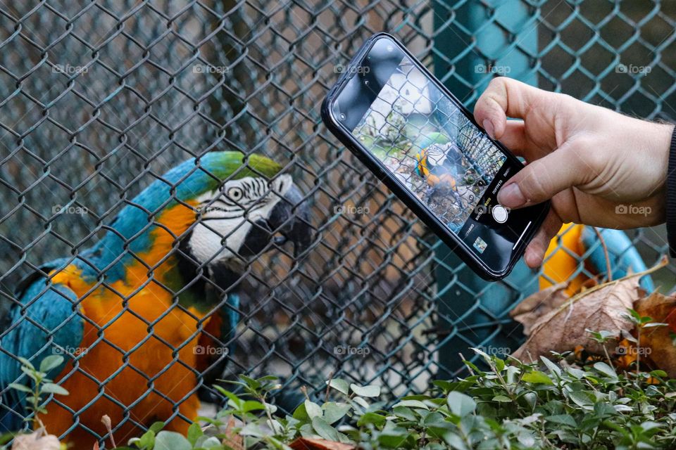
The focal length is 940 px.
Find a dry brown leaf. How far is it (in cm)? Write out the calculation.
Pixel: (583, 318)
Edges: (514, 356), (641, 290)
Apparent span = sqrt((641 - 514)^2 + (356 - 290)^2) = 143 px
True span ≈ 9.2 cm
Distance = focal length * true span / apparent span = 940 * 9.2 / 143 = 60.5 cm
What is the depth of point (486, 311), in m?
0.683
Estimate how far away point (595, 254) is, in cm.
73.9
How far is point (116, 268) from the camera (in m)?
0.701
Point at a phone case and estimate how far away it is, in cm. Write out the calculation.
Pixel: (401, 188)
Edges: (342, 74), (507, 273)
Apparent span = sqrt((507 - 342)^2 + (273 - 74)^2) = 259 px
True span ≈ 14.5 cm
Distance = focal length * true span / apparent span = 940 * 14.5 / 259 = 52.6 cm
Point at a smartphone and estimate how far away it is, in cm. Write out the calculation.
Pixel: (432, 155)
Edges: (351, 60), (518, 259)
Apparent span = sqrt((518 - 351)^2 + (259 - 60)^2) = 260 px
True span ≈ 14.9 cm
Distance = focal length * true span / apparent span = 940 * 14.9 / 260 = 53.9 cm
